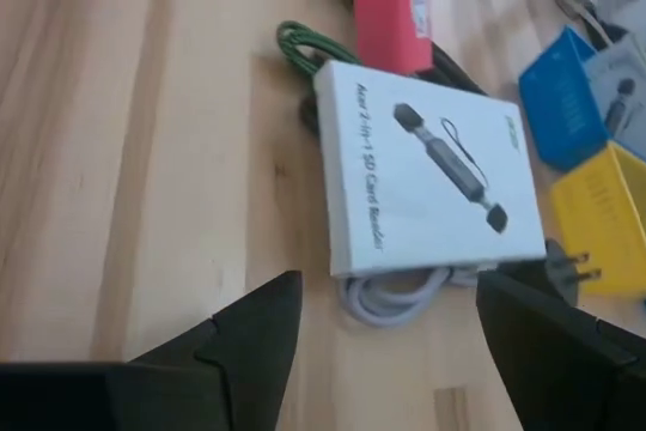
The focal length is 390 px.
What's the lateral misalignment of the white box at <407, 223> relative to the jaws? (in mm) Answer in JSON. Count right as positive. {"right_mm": 11}
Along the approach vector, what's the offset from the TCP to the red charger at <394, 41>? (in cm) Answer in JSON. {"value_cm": 12.2}
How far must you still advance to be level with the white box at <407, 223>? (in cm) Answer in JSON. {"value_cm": 5.0}
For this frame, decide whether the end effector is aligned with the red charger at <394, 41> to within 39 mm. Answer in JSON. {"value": false}
